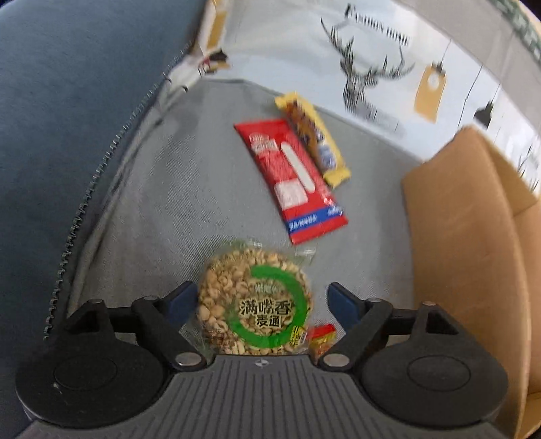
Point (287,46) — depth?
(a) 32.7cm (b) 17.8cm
a
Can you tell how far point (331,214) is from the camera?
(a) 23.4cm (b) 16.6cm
a
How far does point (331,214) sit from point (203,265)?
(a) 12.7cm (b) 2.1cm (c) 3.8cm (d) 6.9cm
a
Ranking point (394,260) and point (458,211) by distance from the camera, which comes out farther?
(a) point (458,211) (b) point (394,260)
b
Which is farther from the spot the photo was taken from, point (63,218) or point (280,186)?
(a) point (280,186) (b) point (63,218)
a
